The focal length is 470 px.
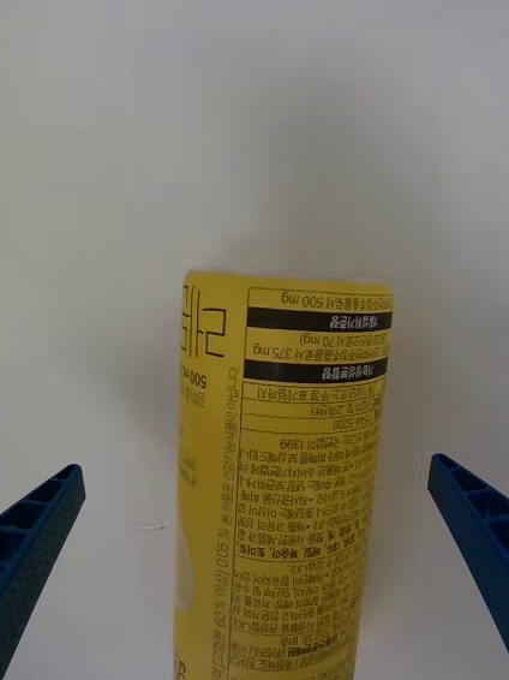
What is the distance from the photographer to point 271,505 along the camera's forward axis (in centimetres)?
12.4

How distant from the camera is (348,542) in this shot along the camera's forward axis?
13.4cm

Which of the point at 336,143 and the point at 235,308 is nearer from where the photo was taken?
the point at 235,308

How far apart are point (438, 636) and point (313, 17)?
0.749ft

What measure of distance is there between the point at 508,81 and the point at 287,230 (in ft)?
0.273

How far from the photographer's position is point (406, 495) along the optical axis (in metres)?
0.172

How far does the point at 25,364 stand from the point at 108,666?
0.160 metres

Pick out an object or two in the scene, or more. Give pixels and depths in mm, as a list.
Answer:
- bottle [282, 493]: 123 mm

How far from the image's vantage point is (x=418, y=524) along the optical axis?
0.562ft

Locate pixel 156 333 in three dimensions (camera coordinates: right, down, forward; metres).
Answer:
(-0.042, -0.003, 0.203)

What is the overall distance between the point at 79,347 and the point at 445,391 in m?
0.159

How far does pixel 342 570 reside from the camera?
5.28 inches

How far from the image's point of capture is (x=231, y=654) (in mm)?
133

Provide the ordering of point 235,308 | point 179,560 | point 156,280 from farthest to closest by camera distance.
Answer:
point 156,280 > point 179,560 > point 235,308

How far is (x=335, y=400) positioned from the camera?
0.399 feet

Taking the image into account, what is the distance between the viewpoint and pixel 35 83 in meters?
0.211

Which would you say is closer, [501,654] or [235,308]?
[235,308]

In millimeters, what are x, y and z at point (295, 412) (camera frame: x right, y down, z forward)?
(10, 18, 120)
